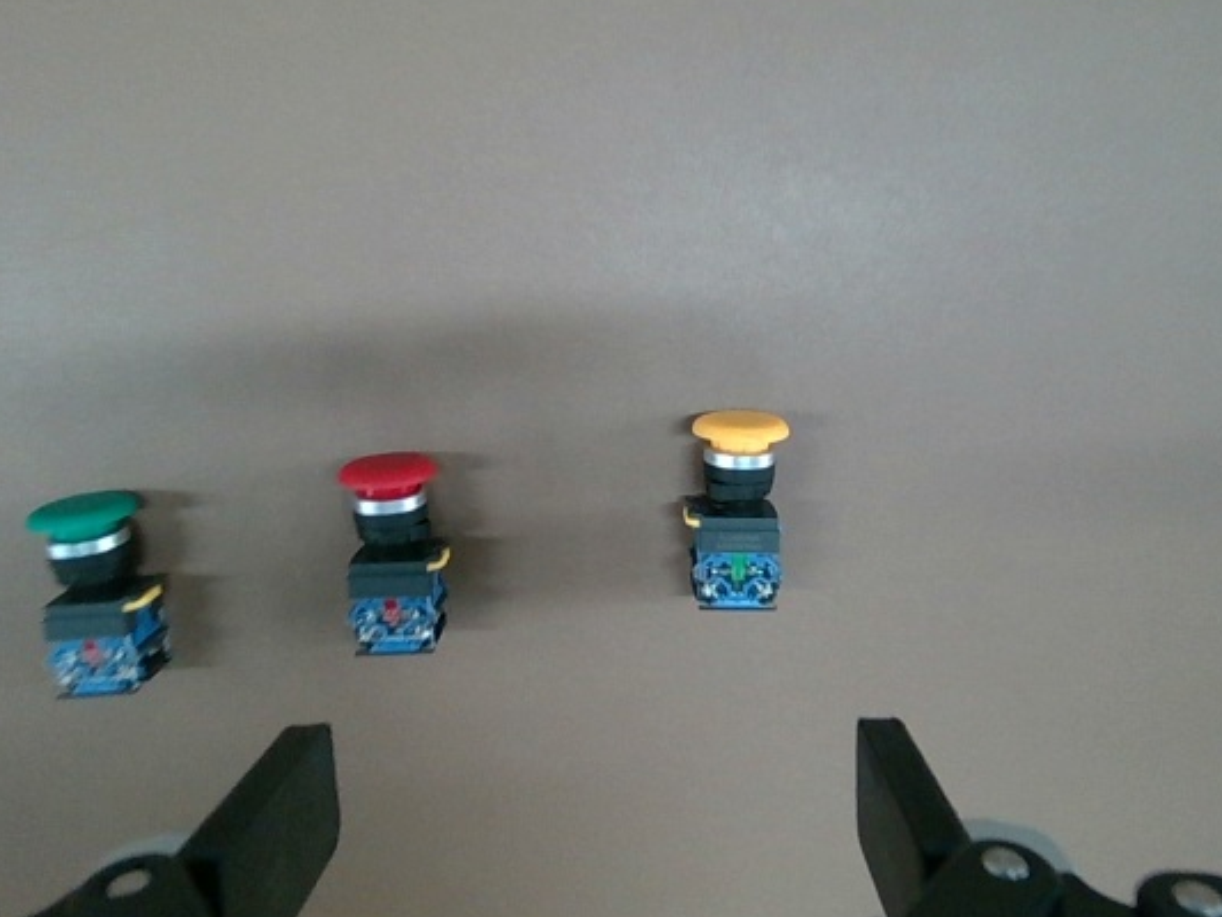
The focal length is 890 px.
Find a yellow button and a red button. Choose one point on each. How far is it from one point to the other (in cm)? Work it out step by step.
Yellow button: at (732, 432), depth ≈ 35.5 cm
Red button: at (381, 477), depth ≈ 35.1 cm
Gap across the image ≈ 14.0 cm
Depth gap = 35.5 - 35.1 = 0.4 cm
Straight-line distance = √(gap across the image² + depth gap²) = √(14.0² + 0.4²) = 14.0 cm
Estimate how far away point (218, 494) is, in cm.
37.7
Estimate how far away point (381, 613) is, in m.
0.361
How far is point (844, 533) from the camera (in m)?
0.391
